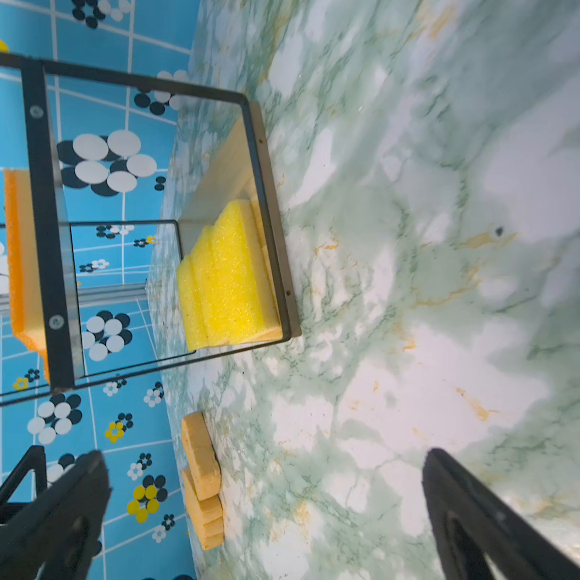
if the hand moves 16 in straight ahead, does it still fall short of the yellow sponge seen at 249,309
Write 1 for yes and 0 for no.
0
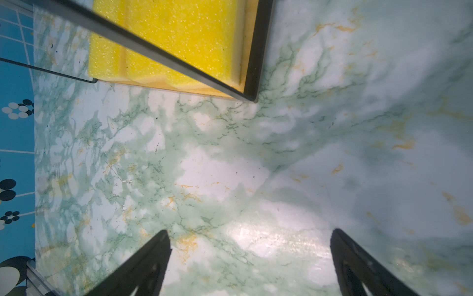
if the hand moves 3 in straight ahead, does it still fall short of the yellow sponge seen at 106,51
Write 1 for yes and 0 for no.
1
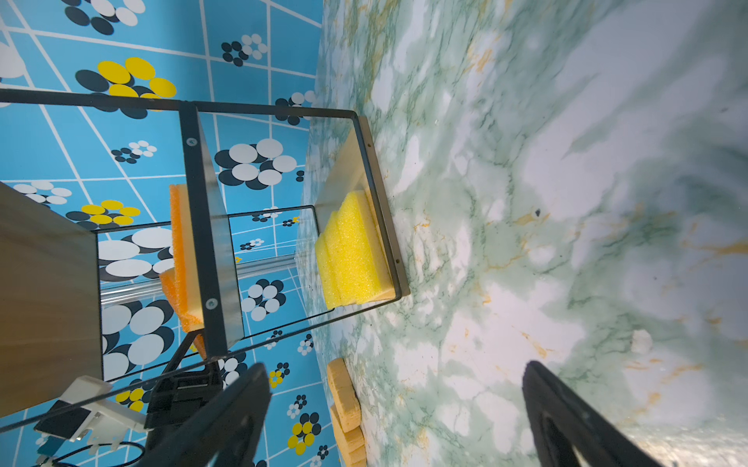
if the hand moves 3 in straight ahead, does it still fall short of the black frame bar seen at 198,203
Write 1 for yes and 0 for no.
1
